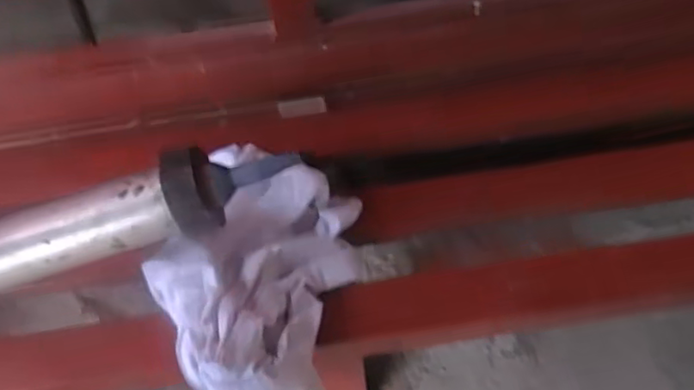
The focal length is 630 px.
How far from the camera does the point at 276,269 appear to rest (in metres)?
0.506

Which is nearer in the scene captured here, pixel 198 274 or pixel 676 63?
pixel 198 274

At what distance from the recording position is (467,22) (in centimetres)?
66.8

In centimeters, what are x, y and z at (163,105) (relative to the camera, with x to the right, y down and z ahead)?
(-18.8, -9.1, 64.3)

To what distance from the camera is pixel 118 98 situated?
2.100 ft

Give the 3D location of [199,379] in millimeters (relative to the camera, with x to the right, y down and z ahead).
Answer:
(-110, 137, 463)

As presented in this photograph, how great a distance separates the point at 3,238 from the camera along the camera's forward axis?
0.472 meters

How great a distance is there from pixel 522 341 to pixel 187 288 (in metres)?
0.587

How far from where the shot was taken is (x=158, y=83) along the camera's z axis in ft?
2.104

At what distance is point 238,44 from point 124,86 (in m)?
0.124

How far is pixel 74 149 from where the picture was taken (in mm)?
661

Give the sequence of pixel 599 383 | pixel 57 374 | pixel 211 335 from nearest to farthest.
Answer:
pixel 211 335, pixel 57 374, pixel 599 383

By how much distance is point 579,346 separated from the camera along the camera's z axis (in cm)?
89.6

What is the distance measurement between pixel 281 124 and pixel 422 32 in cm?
17.7

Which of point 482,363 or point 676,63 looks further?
point 482,363

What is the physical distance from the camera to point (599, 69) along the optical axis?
0.658 m

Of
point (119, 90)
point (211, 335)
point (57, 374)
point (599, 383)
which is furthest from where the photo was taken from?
point (599, 383)

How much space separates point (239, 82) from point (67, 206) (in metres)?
0.240

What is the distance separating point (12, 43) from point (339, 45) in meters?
0.421

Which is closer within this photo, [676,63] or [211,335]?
[211,335]

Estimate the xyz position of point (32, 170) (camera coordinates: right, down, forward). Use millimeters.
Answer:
(-336, -26, 668)

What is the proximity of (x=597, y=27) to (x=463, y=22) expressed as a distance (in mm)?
142

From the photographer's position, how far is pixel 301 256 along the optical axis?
1.703 feet
